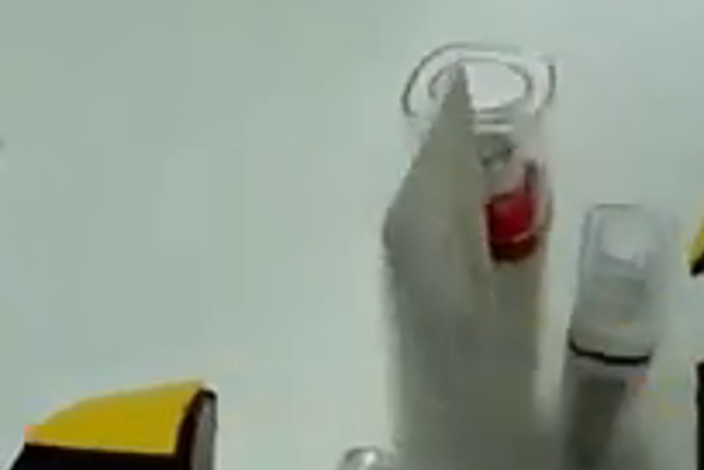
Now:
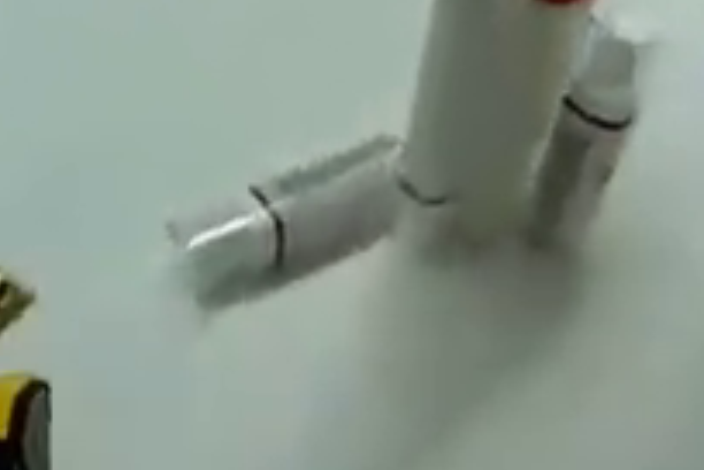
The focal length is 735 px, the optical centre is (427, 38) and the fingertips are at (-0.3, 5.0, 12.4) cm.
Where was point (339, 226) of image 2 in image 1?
out of view
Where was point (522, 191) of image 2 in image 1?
[541, 428]
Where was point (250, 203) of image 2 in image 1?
out of view
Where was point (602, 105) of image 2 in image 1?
[617, 343]
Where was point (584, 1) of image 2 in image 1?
[546, 232]
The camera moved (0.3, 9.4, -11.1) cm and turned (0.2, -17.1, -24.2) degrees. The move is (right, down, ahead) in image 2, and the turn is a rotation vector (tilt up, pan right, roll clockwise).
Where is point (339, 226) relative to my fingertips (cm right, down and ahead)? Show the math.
Same point in image 1: out of view, so can't triangulate
Depth by eye ≈ 31.7 cm
Right of the camera ≈ -3.9 cm
Down from the camera ≈ 8.3 cm
Offset = (right, down, depth) - fingertips = (-3.9, 8.3, 31.7) - (-0.3, 5.0, 12.4) = (-3.6, 3.3, 19.3) cm
Between the fingers? no
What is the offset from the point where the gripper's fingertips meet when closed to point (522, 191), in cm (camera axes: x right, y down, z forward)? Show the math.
Same point in image 1: (541, 428)
Lens distortion: too large to triangulate
Depth by eye ≈ 34.5 cm
Right of the camera ≈ 4.6 cm
Down from the camera ≈ 7.3 cm
Offset = (right, down, depth) - fingertips = (4.6, 7.3, 34.5) - (-0.3, 5.0, 12.4) = (4.9, 2.3, 22.1) cm
Between the fingers? no
